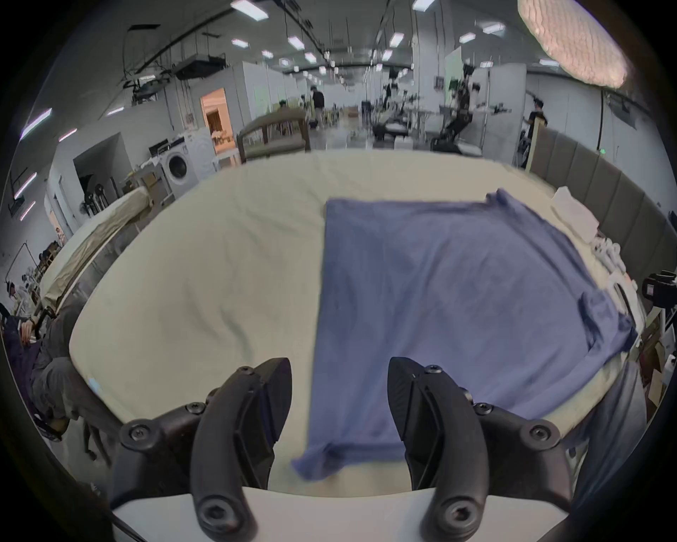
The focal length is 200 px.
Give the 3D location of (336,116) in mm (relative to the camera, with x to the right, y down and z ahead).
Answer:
(-75, -5483, 5757)

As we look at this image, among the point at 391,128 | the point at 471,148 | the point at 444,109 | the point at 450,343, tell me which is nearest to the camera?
the point at 450,343

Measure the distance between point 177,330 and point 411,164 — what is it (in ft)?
2.844

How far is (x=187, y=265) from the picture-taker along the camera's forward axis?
34.3 centimetres

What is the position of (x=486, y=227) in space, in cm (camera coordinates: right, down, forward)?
(33.2, -9.8, 36.4)

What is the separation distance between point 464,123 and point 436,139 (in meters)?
0.487

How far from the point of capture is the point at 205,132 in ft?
6.368

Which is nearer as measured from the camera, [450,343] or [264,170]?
[450,343]

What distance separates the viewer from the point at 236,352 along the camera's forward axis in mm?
215

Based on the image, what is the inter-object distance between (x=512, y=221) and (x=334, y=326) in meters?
0.521

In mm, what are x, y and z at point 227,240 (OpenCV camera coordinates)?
(-241, -67, 389)

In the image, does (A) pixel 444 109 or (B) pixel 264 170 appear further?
(A) pixel 444 109

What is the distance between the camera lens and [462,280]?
0.268m

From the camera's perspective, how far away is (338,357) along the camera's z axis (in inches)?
8.19

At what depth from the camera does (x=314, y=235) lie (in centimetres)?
36.9

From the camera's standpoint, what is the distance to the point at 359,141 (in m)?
3.564

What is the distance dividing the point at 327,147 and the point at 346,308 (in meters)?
4.018

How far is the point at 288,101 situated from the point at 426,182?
7374 mm

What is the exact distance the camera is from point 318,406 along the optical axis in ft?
0.562

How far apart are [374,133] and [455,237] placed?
4087 mm

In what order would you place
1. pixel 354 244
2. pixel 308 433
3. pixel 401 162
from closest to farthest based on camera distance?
pixel 308 433 → pixel 354 244 → pixel 401 162

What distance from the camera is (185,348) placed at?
21.5 cm

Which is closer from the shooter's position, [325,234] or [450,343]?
[450,343]
